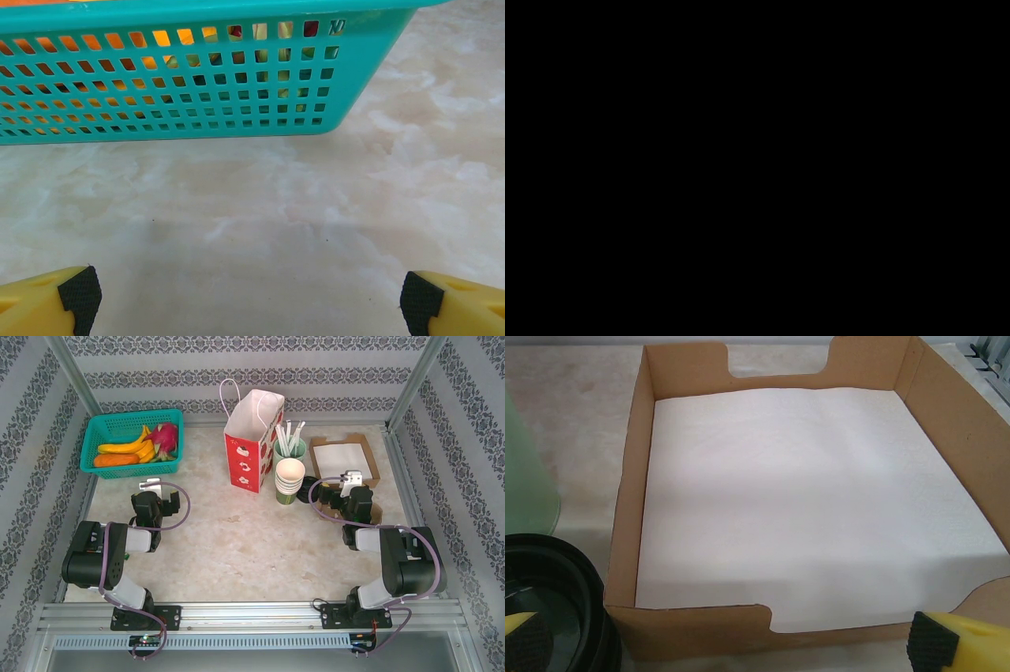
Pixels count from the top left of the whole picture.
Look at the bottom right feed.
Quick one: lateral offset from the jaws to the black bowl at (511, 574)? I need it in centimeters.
Left by 9.6cm.
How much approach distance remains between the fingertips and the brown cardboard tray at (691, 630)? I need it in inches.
About 1.6in.
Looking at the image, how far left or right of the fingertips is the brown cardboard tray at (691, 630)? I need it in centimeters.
Left by 1.5cm.
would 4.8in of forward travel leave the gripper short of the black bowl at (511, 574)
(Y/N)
N.
